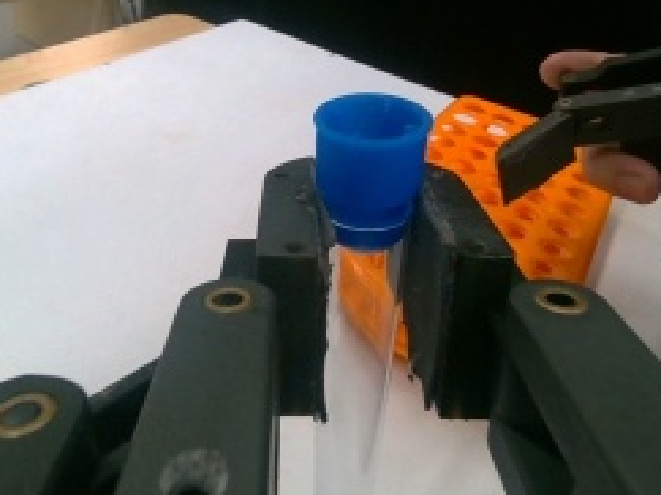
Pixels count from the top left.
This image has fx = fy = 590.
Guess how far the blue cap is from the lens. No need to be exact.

Around 10 cm.

